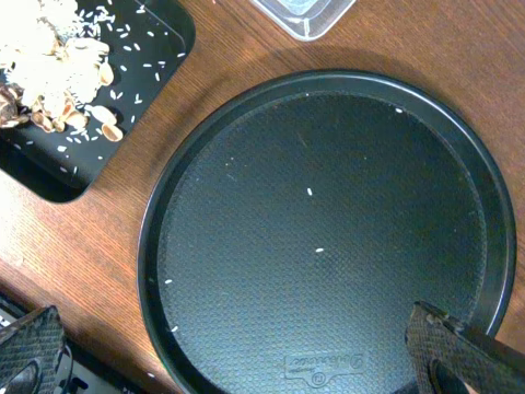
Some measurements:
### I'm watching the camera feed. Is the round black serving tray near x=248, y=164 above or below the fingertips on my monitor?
Above.

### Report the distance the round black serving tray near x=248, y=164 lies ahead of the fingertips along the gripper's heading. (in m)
0.240 m.

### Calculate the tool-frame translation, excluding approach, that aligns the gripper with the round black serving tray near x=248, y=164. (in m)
0.009 m to the right, 0.046 m down.

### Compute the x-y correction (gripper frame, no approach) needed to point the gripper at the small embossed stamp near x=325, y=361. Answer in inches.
3.5 in to the right, 9.3 in down.

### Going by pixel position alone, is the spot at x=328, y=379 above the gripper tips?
No.

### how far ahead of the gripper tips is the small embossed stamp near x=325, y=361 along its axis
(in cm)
18.0 cm.

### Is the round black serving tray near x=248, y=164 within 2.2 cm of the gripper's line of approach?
No.

